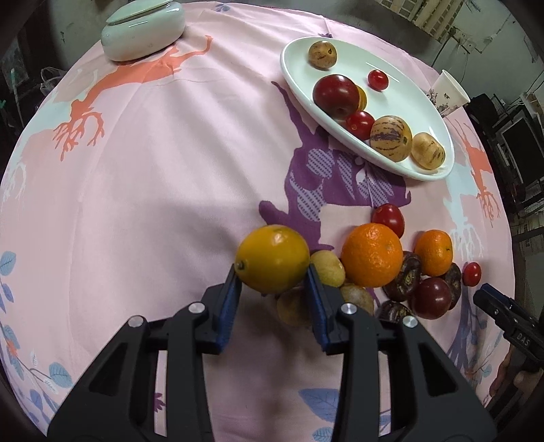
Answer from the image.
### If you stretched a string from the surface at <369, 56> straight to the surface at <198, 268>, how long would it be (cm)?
37.9 cm

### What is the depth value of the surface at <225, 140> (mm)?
165 mm

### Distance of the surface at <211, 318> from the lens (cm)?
7.5 cm

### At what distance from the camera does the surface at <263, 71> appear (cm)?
20.4 cm

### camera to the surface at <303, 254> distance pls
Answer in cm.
10.9 cm

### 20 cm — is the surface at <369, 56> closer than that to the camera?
nope

